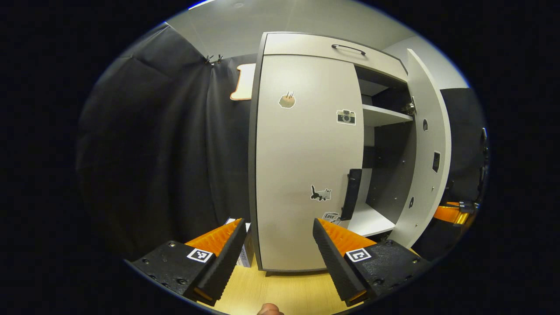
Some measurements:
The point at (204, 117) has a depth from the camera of 70.1 cm.
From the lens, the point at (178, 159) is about 54.7 cm away.
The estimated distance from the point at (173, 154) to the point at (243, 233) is 61.2 cm.
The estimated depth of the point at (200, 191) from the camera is 68.7 cm.
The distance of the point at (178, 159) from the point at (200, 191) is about 25.3 cm.
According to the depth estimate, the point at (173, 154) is 51.1 cm from the camera.
